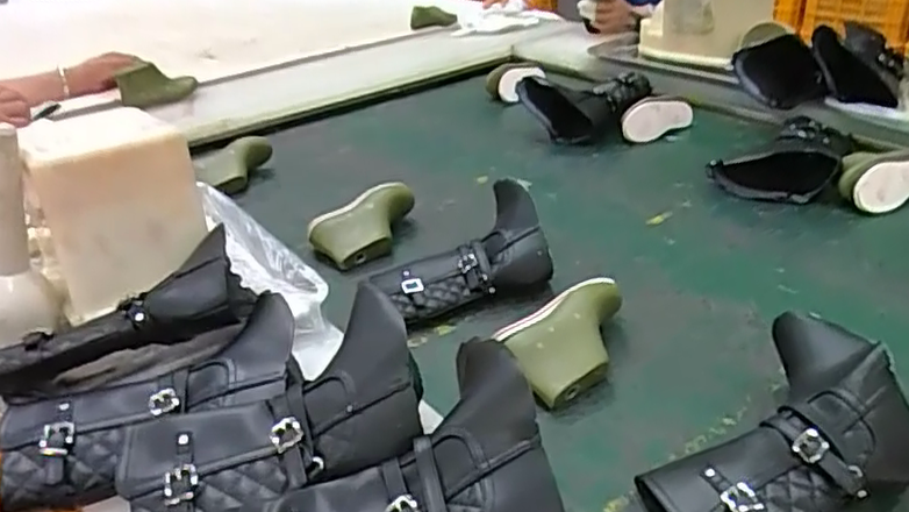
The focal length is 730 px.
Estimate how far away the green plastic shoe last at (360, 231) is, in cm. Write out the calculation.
Opposite edges: (313, 250), (414, 196)
Physical size: about 14.3 cm
Apparent size = sqrt((414 - 313)^2 + (250 - 196)^2) = 115 px
Distance = focal length * physical size / apparent size = 730 * 14.3 / 115 = 90.8 cm
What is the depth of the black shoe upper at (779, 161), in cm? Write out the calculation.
Opposite edges: (736, 196), (849, 135)
Physical size: about 18.4 cm
Apparent size = sqrt((849 - 736)^2 + (196 - 135)^2) = 128 px
Distance = focal length * physical size / apparent size = 730 * 18.4 / 128 = 104.9 cm
